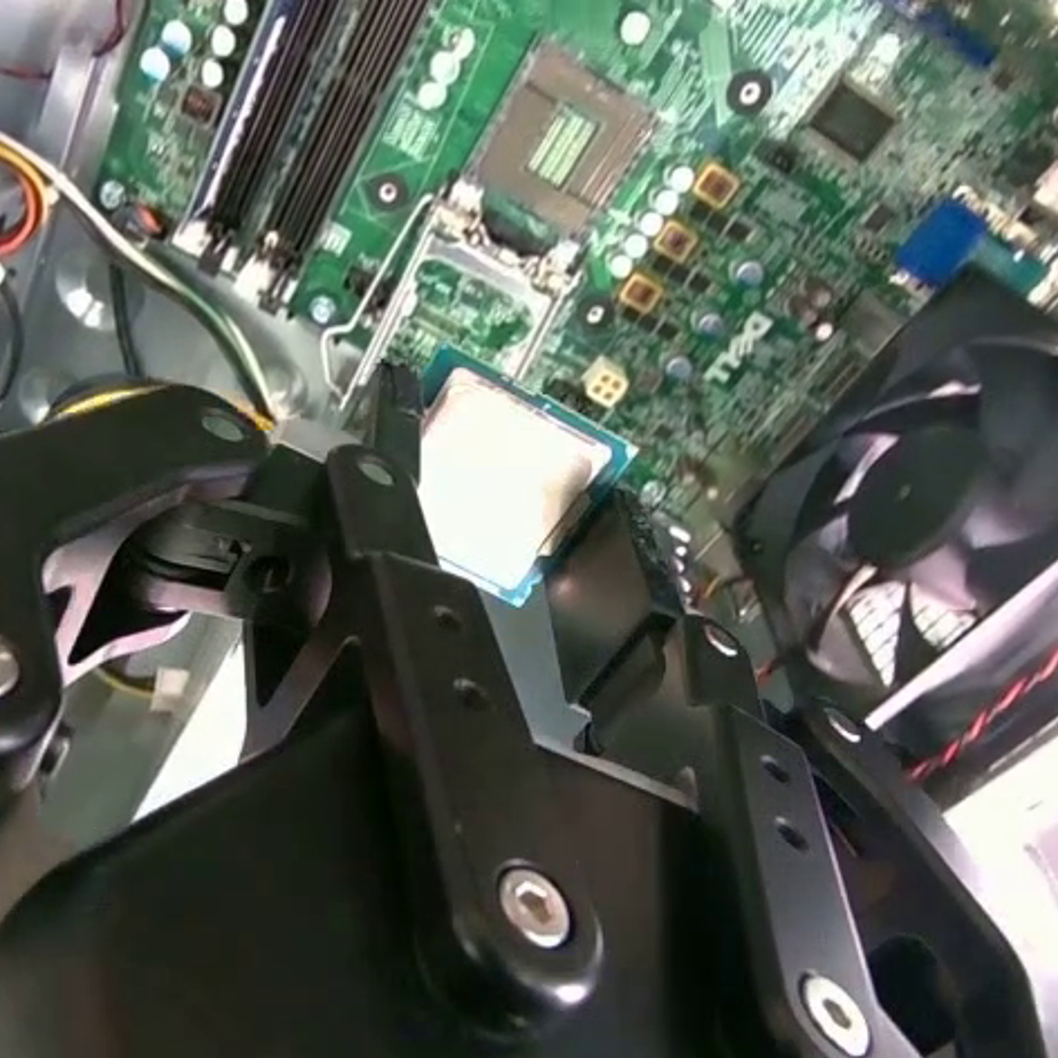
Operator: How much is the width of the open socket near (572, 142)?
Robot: 3.9 centimetres.
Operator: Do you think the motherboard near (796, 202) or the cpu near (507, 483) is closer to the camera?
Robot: The cpu.
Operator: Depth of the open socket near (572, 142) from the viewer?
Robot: 25.4 centimetres.
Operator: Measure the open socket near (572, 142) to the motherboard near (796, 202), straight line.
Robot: 7.0 centimetres.
